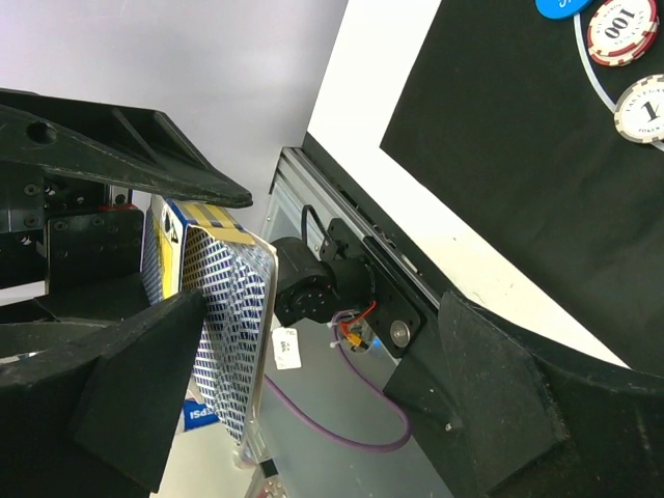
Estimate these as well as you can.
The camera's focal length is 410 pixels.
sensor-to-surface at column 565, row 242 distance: 31.5 cm.
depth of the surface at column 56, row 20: 44.2 cm.
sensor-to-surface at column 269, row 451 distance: 78.5 cm.
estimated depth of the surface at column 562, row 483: 7.4 cm.
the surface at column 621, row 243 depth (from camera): 28.4 cm.
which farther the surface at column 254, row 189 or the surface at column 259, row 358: The surface at column 254, row 189.
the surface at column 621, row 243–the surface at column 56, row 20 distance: 58.3 cm.
